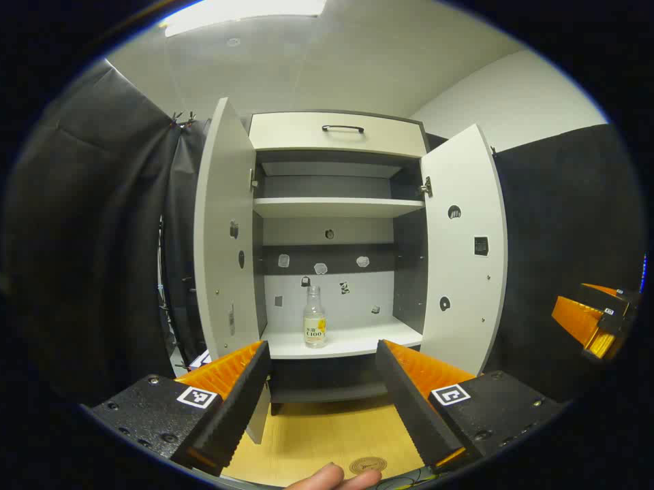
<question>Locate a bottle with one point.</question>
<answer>313,318</answer>
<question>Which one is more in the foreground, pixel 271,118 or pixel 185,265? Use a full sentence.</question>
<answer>Of pixel 271,118 and pixel 185,265, the camera is closer to pixel 271,118.</answer>
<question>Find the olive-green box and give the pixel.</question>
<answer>This image doesn't seem to have an olive-green box in it.</answer>
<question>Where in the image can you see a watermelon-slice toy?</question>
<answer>I can't tell, because I don't see any watermelon-slice toy.</answer>
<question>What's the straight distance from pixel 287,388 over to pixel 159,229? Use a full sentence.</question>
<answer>As the crow flies, pixel 287,388 to pixel 159,229 is 82.4 cm.</answer>
